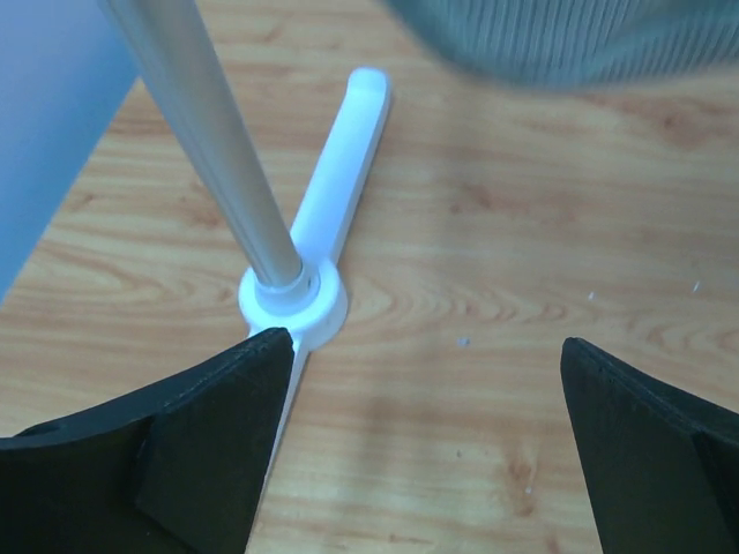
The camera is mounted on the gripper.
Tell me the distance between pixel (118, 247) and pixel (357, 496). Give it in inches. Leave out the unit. 8.9
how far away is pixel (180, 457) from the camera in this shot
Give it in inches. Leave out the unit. 3.8
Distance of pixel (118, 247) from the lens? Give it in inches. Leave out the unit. 13.5
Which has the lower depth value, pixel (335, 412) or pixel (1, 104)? pixel (335, 412)
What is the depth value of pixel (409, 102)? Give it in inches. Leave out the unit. 15.1
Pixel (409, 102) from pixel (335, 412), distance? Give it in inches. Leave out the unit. 9.5
